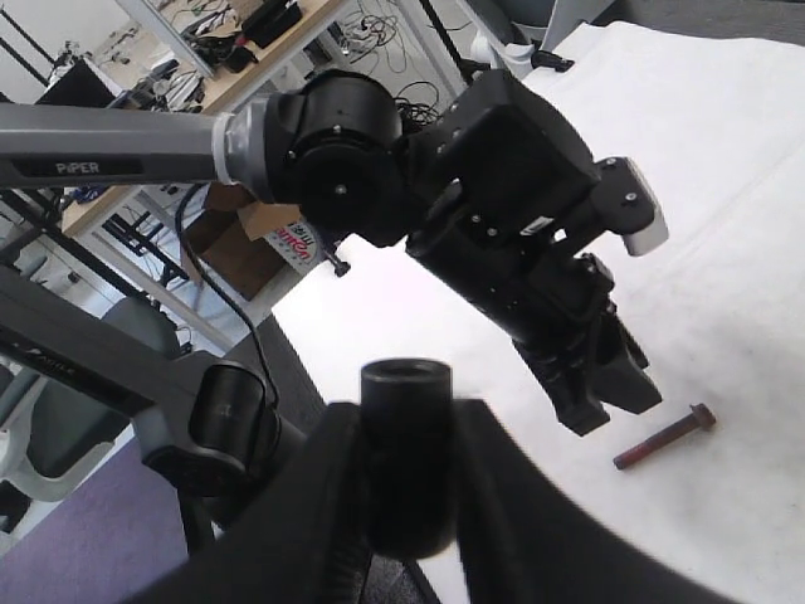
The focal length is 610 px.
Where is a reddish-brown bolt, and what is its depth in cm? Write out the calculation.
Location: (699, 420)
Edge pixels: (614, 458), (711, 412)
Size in the image = √((711 - 614)² + (458 - 412)²) = 107 px
Real size ≈ 7.3 cm
Distance = focal length · real size / size in the image = 610 · 7.3 / 107 = 41.6 cm
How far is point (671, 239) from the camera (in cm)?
55.1
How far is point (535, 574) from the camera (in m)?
0.064
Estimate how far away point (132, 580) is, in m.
0.650
